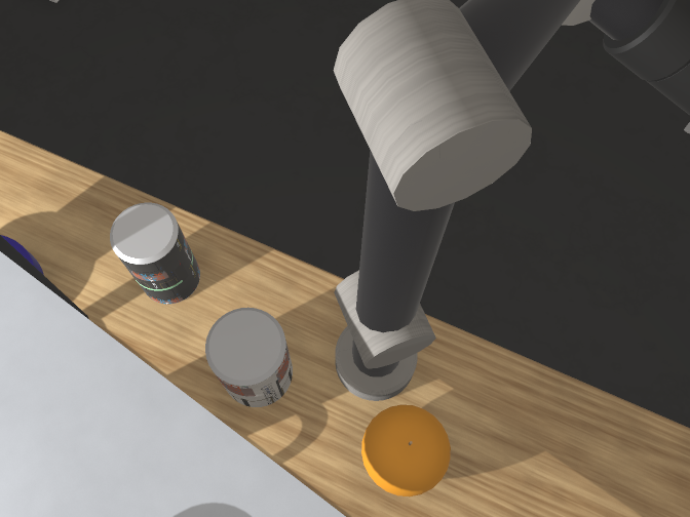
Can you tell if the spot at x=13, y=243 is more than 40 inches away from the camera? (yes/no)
No.
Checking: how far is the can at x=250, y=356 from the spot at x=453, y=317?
Approximately 35.9 inches.
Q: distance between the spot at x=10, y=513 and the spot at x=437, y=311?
Approximately 43.3 inches.
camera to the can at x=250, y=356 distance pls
Approximately 23.7 inches.
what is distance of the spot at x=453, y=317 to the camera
Approximately 57.3 inches.
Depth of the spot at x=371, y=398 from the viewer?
Approximately 26.9 inches.
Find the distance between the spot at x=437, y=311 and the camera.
Approximately 57.5 inches.
